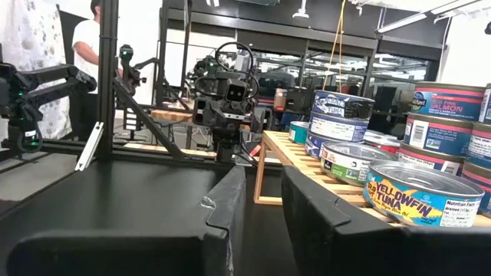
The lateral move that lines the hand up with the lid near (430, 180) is one hundred fifty millimetres right.
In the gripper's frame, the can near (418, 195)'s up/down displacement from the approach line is fifty-five millimetres down.
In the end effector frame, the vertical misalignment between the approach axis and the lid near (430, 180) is fifty-four millimetres down.
